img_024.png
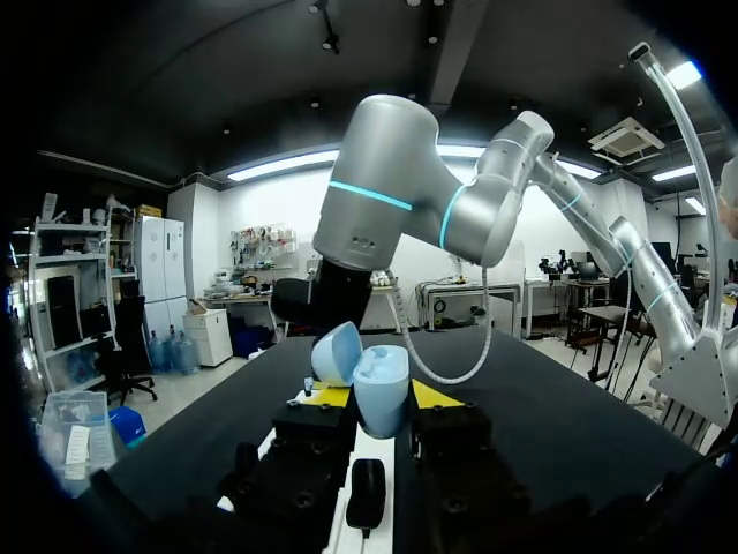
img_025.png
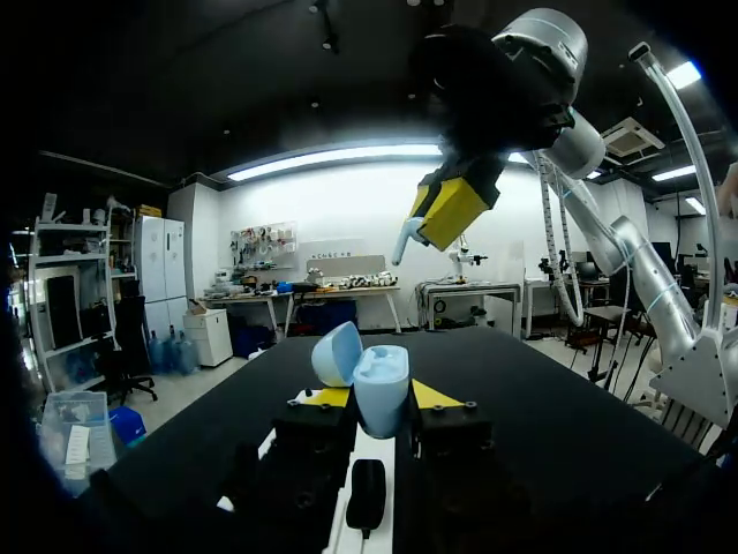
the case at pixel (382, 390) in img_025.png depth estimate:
9 cm
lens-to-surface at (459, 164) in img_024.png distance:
306 cm
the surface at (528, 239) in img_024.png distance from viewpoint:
301 cm
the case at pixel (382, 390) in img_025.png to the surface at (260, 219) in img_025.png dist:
377 cm
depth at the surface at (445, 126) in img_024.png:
256 cm
